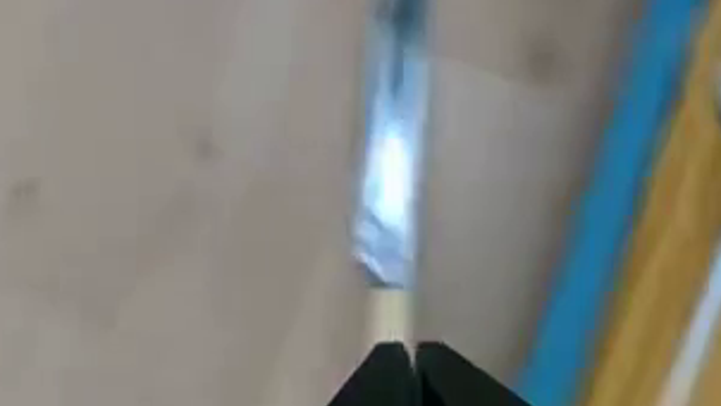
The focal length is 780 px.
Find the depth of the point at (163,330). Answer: 8.3 in
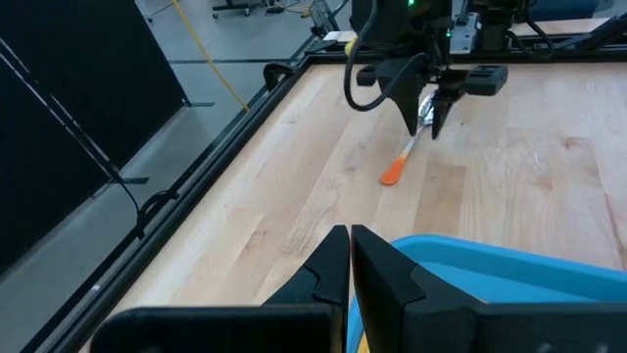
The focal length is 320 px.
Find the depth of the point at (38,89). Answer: 66.9 in
